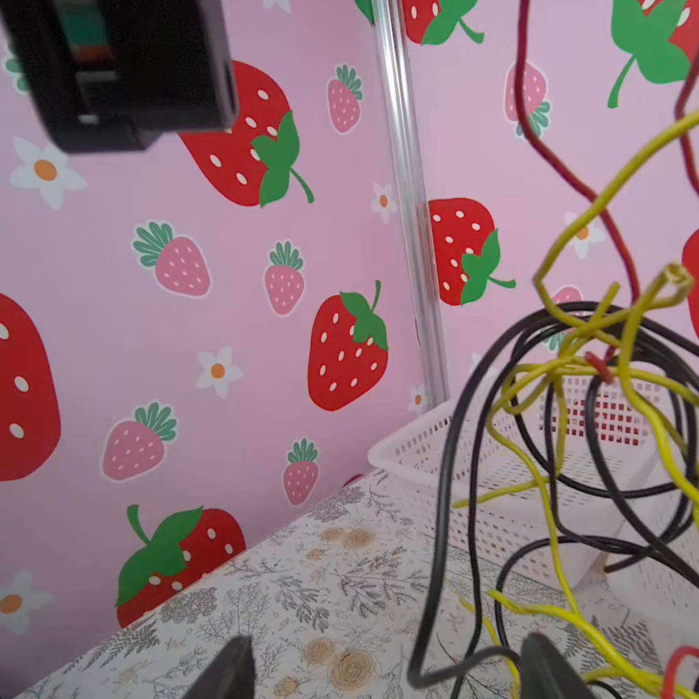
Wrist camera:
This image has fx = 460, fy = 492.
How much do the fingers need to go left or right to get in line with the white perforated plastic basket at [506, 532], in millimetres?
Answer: 113 millimetres to the right.
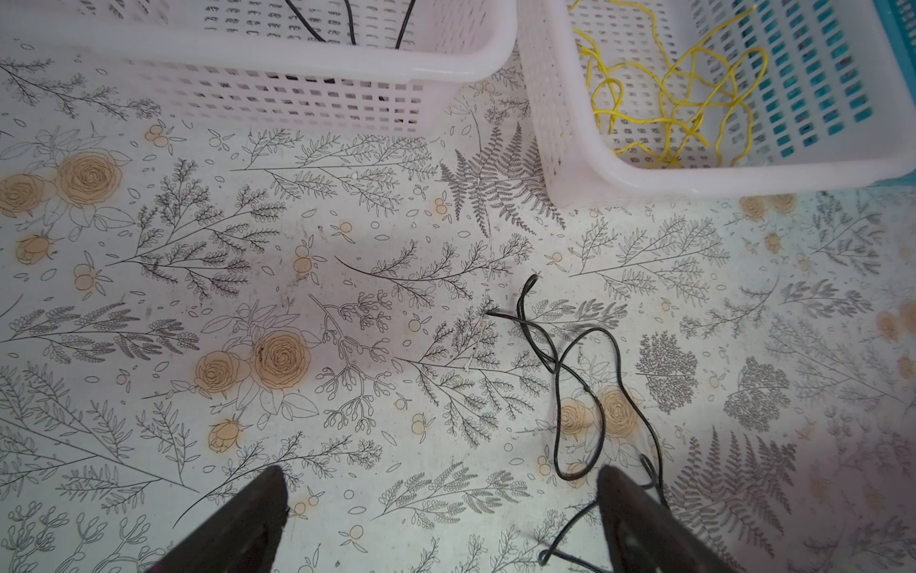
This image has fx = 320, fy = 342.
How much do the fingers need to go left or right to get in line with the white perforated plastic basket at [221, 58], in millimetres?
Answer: 103 millimetres to the left.
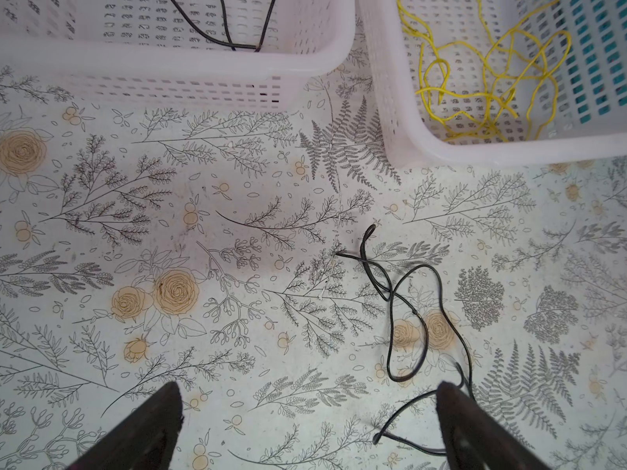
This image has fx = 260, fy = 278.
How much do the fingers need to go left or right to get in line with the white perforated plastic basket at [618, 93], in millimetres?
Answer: 292 millimetres to the right.
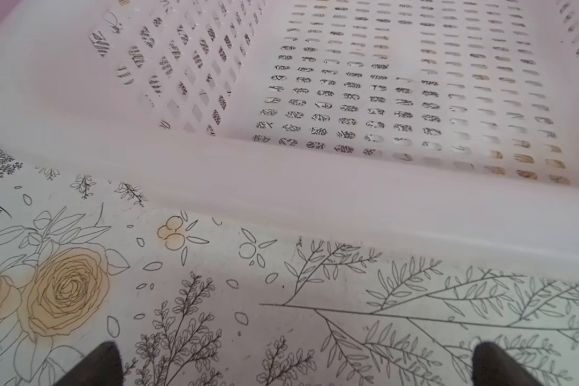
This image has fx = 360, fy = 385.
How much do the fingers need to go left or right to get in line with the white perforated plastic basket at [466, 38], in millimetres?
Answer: 118 millimetres to the right.
